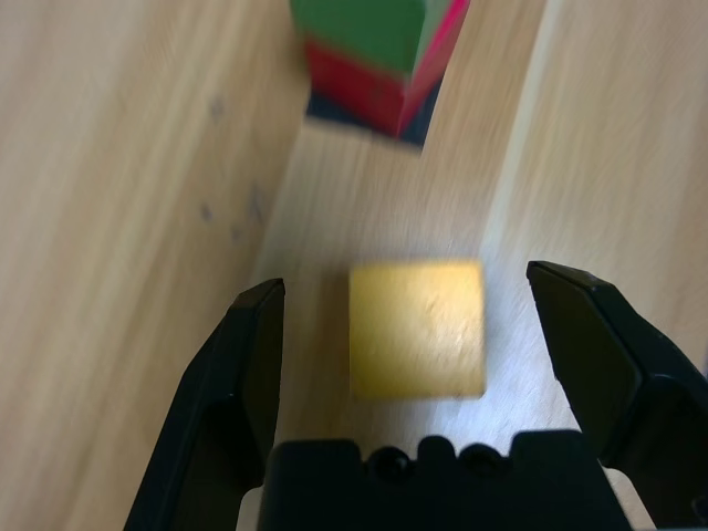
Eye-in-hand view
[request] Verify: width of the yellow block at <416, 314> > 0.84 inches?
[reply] Yes.
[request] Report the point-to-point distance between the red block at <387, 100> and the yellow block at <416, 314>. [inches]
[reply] 3.0
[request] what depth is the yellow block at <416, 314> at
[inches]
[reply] 4.9
